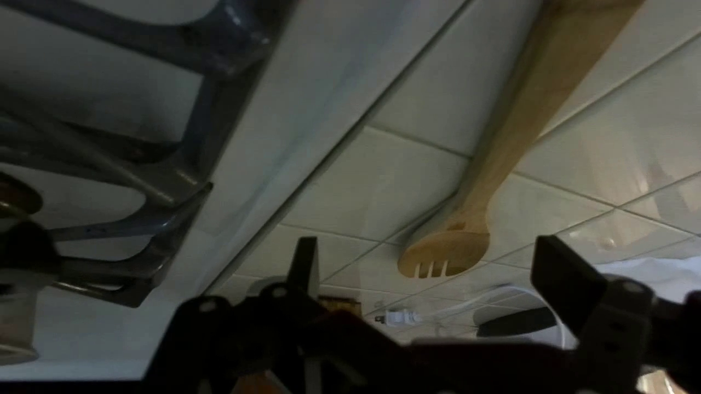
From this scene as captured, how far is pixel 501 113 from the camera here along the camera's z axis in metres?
0.170

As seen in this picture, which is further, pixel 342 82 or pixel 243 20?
pixel 342 82

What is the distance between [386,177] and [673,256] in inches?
11.51

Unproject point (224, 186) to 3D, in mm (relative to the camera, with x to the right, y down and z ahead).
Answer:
(-74, -8, 229)

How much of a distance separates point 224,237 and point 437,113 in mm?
189

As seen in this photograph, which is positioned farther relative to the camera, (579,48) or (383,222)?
(383,222)

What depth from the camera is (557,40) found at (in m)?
0.136

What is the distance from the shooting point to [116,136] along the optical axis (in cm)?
18.7

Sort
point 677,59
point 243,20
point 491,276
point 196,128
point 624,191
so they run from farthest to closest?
point 491,276 > point 624,191 > point 196,128 > point 677,59 > point 243,20

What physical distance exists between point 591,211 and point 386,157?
154 mm

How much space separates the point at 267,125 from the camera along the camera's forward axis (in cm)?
18.3

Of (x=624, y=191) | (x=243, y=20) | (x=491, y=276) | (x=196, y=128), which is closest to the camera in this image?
(x=243, y=20)

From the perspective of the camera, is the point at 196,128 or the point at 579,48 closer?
the point at 579,48

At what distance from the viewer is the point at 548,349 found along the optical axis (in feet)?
0.310

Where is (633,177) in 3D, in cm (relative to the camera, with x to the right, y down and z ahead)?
(15.6, -1.3, 22.4)

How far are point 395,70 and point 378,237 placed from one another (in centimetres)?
15.5

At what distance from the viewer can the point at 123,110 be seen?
7.17 inches

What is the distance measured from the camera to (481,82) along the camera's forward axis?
6.16 inches

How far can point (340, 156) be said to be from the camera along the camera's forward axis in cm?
19.8

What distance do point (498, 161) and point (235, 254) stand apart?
0.218m

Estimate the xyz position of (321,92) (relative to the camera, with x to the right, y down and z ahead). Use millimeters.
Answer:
(-13, -44, 164)

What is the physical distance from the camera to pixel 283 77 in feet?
0.517

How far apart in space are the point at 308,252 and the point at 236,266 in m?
0.212
